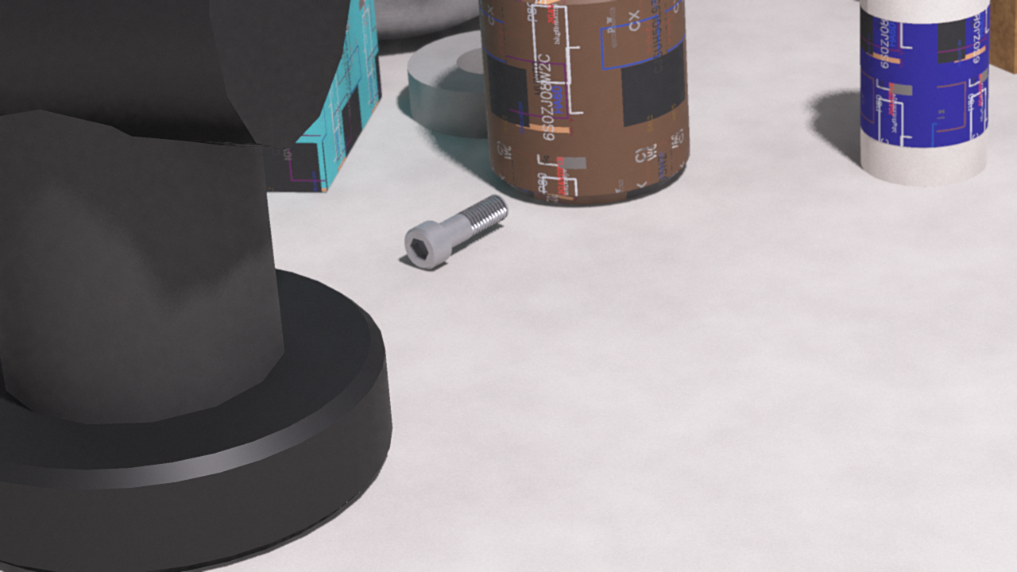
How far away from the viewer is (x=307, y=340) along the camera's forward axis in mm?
791

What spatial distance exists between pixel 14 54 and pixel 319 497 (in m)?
0.155

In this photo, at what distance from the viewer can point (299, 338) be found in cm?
79.3

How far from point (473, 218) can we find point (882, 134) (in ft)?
0.499

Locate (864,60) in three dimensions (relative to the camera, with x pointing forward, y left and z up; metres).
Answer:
(0.949, -0.128, 0.081)

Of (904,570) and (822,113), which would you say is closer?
(904,570)

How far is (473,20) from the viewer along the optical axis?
1141 millimetres

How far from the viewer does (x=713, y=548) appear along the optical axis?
2.415 ft

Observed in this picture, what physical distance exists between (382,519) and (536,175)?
0.222 metres

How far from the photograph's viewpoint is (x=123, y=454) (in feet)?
2.409

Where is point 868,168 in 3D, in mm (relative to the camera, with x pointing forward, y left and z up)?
(964, -132, 43)

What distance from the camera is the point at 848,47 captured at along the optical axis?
1083 millimetres

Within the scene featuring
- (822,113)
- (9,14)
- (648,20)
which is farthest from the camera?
(822,113)

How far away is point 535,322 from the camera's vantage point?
872mm

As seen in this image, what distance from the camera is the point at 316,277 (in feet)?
2.998

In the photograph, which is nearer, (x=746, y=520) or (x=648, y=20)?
(x=746, y=520)

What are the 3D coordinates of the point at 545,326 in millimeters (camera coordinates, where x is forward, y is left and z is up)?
(869, -12, -13)

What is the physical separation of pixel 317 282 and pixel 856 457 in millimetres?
178

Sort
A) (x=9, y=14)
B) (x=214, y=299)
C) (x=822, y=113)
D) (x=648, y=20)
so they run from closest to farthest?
(x=9, y=14) < (x=214, y=299) < (x=648, y=20) < (x=822, y=113)

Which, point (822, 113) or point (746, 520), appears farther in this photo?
point (822, 113)

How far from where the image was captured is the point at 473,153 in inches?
39.60

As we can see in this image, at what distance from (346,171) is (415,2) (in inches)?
4.42

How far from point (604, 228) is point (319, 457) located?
0.217 m
